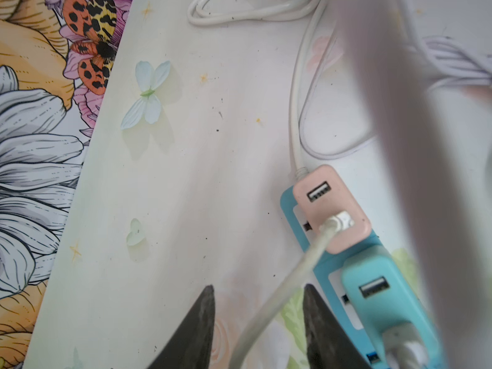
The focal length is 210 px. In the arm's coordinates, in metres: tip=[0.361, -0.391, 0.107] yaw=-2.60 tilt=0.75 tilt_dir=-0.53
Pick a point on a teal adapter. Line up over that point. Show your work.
Teal adapter: pixel (372, 297)
Going straight down, the gripper lands at: (307, 260)
Error right in the picture: about 0.047 m
Error up in the picture: about 0.000 m
Picture right, in the arm's axes = (cos(yaw), sin(yaw)) = (cos(-2.60), sin(-2.60)) = (-0.857, -0.516)
Picture up, in the arm's axes = (-sin(yaw), cos(yaw)) = (0.516, -0.857)
Move = error right * picture right + error up * picture up = 0.047 * (-0.857, -0.516) + 0.000 * (0.516, -0.857) = (-0.040, -0.024) m
Goal = tip + move = (0.361, -0.391) + (-0.040, -0.024) = (0.321, -0.415) m
Distance to move = sqrt((-0.040)^2 + (-0.024)^2) = 0.047 m
Already lined up (within 0.02 m)? 0.047 >= 0.02, so no
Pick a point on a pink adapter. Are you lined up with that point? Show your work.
Pink adapter: pixel (331, 209)
Going straight down, the gripper lands at: (307, 260)
Error right in the picture: about 0.031 m
Error up in the picture: about 0.038 m
Picture right, in the arm's axes = (cos(yaw), sin(yaw)) = (cos(-2.60), sin(-2.60)) = (-0.857, -0.516)
Picture up, in the arm's axes = (-sin(yaw), cos(yaw)) = (0.516, -0.857)
Move = error right * picture right + error up * picture up = 0.031 * (-0.857, -0.516) + 0.038 * (0.516, -0.857) = (-0.007, -0.049) m
Goal = tip + move = (0.361, -0.391) + (-0.007, -0.049) = (0.354, -0.440) m
Distance to move = sqrt((-0.007)^2 + (-0.049)^2) = 0.049 m
Lined up (within 0.02 m)? 0.049 >= 0.02, so no
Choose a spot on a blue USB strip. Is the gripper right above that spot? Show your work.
Blue USB strip: pixel (327, 274)
Going straight down, the gripper lands at: (307, 260)
Error right in the picture: about 0.020 m
Error up in the picture: about -0.003 m
Picture right, in the arm's axes = (cos(yaw), sin(yaw)) = (cos(-2.60), sin(-2.60)) = (-0.857, -0.516)
Picture up, in the arm's axes = (-sin(yaw), cos(yaw)) = (0.516, -0.857)
Move = error right * picture right + error up * picture up = 0.020 * (-0.857, -0.516) + (-0.003) * (0.516, -0.857) = (-0.019, -0.008) m
Goal = tip + move = (0.361, -0.391) + (-0.019, -0.008) = (0.342, -0.399) m
Distance to move = sqrt((-0.019)^2 + (-0.008)^2) = 0.021 m
Lined up (within 0.02 m)? 0.021 >= 0.02, so no
